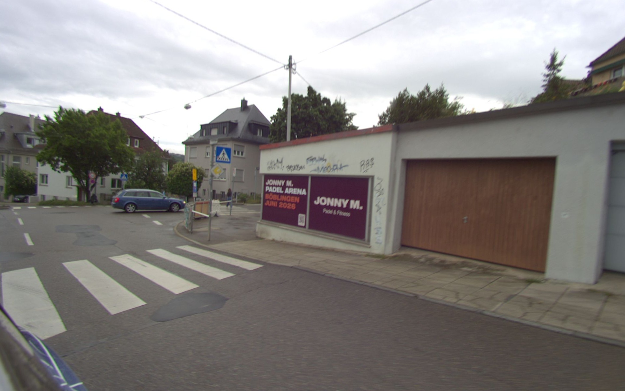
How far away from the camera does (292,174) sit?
1151 centimetres

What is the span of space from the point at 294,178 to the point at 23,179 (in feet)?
175

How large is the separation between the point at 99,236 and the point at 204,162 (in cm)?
3583

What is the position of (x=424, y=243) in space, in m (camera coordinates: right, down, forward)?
(2.93, 1.20, 8.12)

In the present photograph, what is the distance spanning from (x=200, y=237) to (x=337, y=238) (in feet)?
17.2

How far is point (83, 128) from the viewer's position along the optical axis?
114ft

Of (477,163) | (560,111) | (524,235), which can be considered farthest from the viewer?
(477,163)

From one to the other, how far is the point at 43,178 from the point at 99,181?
10740mm

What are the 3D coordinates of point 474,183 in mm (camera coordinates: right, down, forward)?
(3775, -228, 7337)

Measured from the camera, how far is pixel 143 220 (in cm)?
1648

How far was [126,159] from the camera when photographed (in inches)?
1404

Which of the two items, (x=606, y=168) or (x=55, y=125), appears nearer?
(x=606, y=168)

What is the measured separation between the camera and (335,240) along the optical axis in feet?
32.2

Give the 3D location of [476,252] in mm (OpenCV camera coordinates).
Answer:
(3762, 1250, 7233)

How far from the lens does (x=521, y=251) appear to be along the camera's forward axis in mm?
6626

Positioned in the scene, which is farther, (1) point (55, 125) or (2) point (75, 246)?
(1) point (55, 125)

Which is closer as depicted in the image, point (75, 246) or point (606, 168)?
point (606, 168)

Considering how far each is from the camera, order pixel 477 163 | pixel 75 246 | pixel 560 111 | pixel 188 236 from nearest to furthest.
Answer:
1. pixel 560 111
2. pixel 477 163
3. pixel 75 246
4. pixel 188 236

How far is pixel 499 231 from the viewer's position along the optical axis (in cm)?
692

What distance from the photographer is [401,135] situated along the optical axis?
8474 mm

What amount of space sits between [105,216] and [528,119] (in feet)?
62.9

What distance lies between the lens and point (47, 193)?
45.1 metres

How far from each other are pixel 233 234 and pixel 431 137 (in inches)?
322
